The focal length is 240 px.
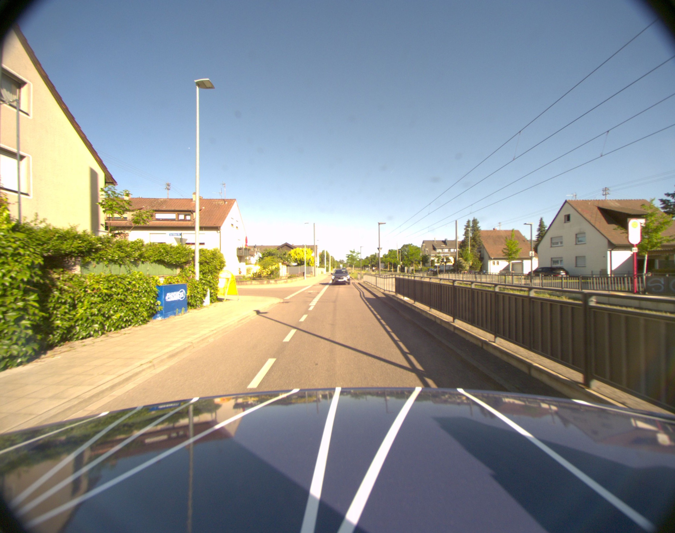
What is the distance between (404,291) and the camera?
30.7 feet

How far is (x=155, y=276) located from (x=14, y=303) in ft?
12.5

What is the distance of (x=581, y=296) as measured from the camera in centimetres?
1092

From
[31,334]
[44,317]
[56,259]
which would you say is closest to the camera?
[31,334]

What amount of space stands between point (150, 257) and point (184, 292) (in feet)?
5.23

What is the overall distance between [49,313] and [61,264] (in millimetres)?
1199

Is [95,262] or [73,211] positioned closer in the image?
[95,262]

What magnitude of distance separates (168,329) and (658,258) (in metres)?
42.3

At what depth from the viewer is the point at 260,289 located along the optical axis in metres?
20.9

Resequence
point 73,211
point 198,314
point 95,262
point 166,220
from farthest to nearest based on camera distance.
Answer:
point 166,220 > point 73,211 > point 198,314 > point 95,262

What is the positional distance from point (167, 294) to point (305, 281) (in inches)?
917

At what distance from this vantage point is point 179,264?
7860 mm

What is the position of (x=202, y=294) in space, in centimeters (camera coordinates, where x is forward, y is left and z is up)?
(943, 542, -101)

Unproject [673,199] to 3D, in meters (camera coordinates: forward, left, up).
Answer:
(49.90, -70.46, 14.64)

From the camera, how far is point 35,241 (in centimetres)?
415

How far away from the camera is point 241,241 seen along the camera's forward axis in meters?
34.3

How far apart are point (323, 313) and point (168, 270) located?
5357mm

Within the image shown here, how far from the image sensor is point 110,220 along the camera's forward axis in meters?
10.6

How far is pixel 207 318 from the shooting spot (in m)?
7.90

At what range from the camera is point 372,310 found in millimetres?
8798

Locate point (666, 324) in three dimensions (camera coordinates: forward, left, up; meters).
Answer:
(6.30, -8.71, -1.48)

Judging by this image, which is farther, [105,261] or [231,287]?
[231,287]

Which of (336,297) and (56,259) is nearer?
(56,259)
